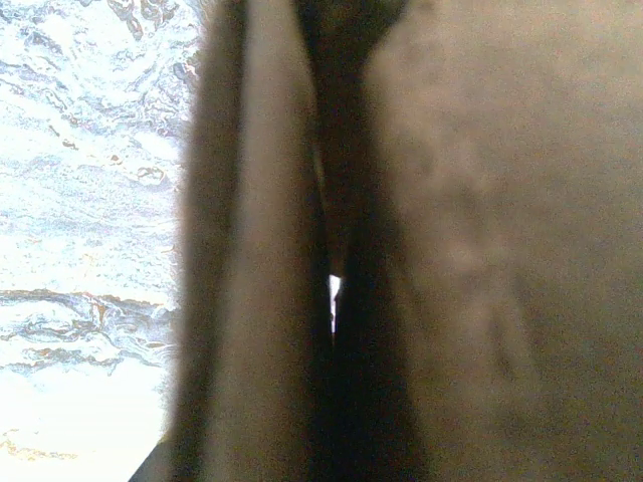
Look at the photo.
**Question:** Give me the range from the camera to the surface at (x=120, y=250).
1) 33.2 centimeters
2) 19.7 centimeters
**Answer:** 1

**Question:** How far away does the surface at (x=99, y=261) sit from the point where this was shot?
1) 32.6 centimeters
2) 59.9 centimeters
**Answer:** 1

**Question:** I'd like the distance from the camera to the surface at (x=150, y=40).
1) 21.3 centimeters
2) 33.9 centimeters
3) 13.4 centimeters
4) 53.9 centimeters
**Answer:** 2

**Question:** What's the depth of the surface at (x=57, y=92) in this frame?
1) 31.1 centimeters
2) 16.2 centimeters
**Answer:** 1

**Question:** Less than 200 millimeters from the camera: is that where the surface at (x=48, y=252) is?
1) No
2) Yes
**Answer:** 1

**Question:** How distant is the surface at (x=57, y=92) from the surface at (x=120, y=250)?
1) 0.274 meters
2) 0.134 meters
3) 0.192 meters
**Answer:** 2

